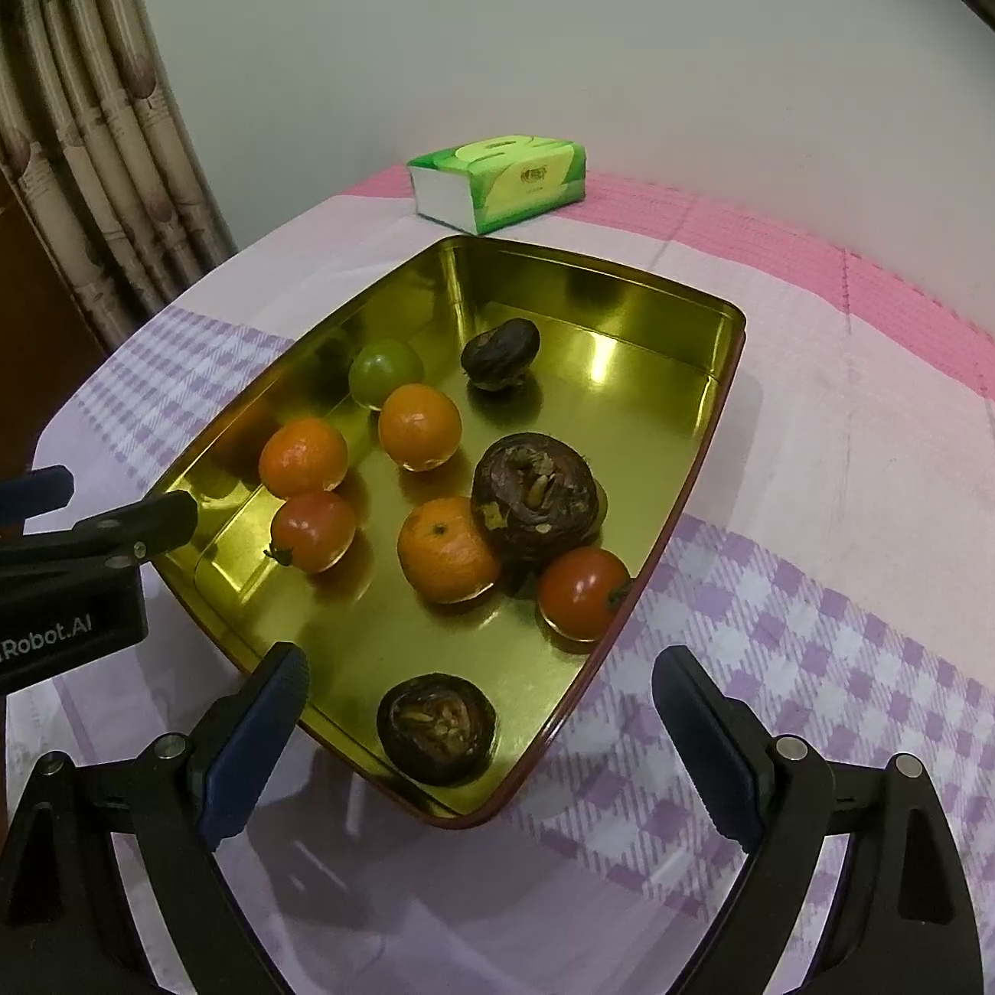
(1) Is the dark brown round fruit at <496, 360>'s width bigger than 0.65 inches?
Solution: Yes.
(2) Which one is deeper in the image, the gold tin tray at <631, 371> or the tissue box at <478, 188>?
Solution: The tissue box.
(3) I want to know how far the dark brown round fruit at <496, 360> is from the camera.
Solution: 8.3 inches.
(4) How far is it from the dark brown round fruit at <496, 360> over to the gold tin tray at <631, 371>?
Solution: 2.9 inches.
